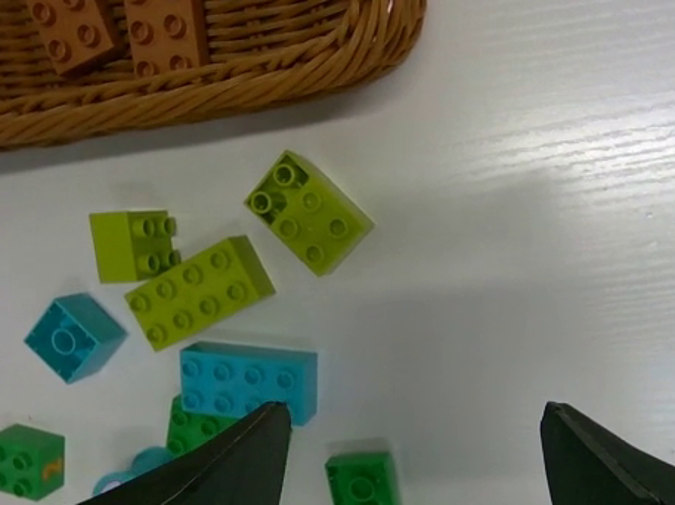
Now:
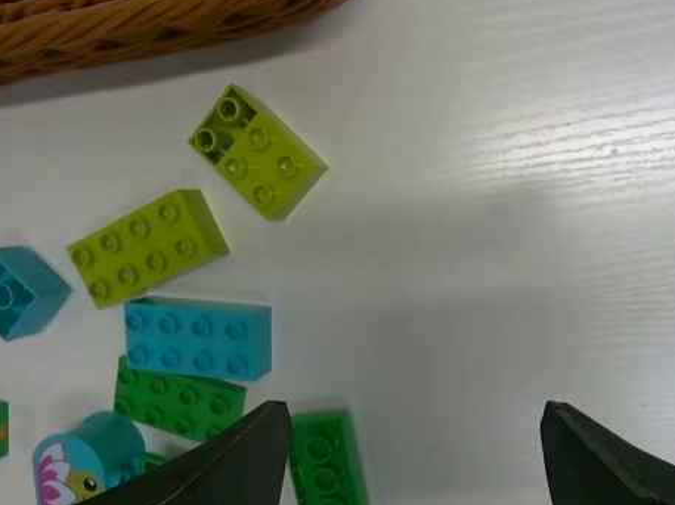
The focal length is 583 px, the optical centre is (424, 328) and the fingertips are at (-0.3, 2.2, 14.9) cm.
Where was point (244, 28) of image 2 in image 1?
[298, 98]
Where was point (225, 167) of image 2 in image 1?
[279, 228]
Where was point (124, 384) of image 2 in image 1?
[178, 425]
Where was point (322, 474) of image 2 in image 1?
out of view
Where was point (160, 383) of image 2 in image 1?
[212, 424]
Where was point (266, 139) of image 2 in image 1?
[319, 203]
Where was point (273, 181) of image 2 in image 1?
[325, 242]
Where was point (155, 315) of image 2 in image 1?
[210, 363]
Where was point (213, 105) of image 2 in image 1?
[268, 170]
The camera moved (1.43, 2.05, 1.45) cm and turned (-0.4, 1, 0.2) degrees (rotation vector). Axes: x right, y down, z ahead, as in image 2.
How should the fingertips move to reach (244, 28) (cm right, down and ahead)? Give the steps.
In image 1: (298, 98)
Lens distortion: small
With the camera's turn undone = (298, 98) rotated by (0.4, -1, -0.2) degrees = (286, 93)
Shift in y = 93 - 28 = 65 px
Pixels from centre = 93 - 328 = -235 px
Depth = (focal length × move down - pixels from centre × move ahead) / shift = (583 × 2.05 - (-235) × 1.45) / 65 = (1195.15 - (-340.75)) / 65 = 1535.9 / 65 = 23.6 cm
Right of the camera ≈ -7.4 cm
Down from the camera ≈ -12.3 cm
Offset = (right, down, depth) - fingertips = (-7.4, -12.3, 23.6) - (-0.3, 2.2, 14.9) = (-7.1, -14.5, 8.7) cm
Would closing now pinch that exact spot? no
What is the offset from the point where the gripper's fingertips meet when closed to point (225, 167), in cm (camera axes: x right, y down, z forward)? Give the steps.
In image 1: (279, 228)
Lens distortion: small
With the camera's turn undone = (279, 228) rotated by (0.4, -1, -0.2) degrees = (268, 224)
Shift in y = 224 - 167 = 57 px
Pixels from centre = 224 - 328 = -104 px
Depth = (focal length × move down - pixels from centre × move ahead) / shift = (583 × 2.05 - (-104) × 1.45) / 57 = (1195.15 - (-150.8)) / 57 = 1345.95 / 57 = 23.6 cm
Right of the camera = (x - centre x) × depth / focal length = (225 - 424) × 23.6 / 583 = -8.1 cm
Down from the camera = (y - centre y) × depth / focal length = (167 - 328) × 23.6 / 583 = -6.5 cm
Offset = (right, down, depth) - fingertips = (-8.1, -6.5, 23.6) - (-0.3, 2.2, 14.9) = (-7.8, -8.7, 8.7) cm
Would closing now pinch that exact spot? no
